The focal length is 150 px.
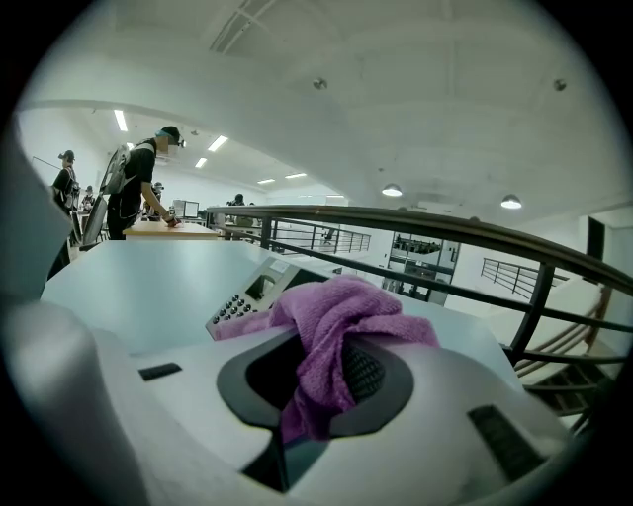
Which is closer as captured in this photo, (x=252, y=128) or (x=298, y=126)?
(x=252, y=128)

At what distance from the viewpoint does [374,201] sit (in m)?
5.712

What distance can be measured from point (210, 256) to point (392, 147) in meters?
4.220

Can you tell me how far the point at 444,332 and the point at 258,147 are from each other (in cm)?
300.9

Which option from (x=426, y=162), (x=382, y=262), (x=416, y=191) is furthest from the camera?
(x=382, y=262)

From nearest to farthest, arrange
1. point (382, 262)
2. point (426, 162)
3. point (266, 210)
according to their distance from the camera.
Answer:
1. point (266, 210)
2. point (426, 162)
3. point (382, 262)

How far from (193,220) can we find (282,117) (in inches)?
133.74

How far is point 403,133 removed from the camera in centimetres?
252.5

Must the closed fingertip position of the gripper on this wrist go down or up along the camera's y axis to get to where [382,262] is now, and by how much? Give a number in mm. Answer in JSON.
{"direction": "down", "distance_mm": 562}

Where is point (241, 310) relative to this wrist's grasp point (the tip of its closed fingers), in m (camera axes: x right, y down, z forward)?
(-0.078, 0.016, 0.046)

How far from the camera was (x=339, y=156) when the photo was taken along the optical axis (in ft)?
11.173

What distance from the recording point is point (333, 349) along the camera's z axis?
0.272 ft

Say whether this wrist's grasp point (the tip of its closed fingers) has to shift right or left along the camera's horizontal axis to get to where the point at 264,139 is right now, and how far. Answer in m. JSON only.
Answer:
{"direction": "left", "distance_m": 0.886}

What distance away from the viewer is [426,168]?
10.729 feet

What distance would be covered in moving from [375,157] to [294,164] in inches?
90.53

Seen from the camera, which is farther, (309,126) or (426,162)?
(426,162)

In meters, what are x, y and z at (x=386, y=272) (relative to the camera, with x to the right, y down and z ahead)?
(0.260, 0.085, 0.532)

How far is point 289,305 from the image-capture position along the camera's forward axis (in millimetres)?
102

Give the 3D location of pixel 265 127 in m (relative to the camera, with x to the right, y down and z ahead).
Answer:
(-0.859, -2.030, 2.014)

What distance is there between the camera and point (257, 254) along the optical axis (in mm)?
655

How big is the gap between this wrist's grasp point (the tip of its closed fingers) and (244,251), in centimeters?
66.4

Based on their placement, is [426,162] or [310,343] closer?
[310,343]

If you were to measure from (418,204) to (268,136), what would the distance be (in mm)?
5649

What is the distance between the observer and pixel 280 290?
16.6 cm

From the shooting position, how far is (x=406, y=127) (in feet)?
7.691

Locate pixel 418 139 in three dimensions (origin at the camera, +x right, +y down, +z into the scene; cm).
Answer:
(226.2, -245.5, 250.7)

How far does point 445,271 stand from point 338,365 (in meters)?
7.519
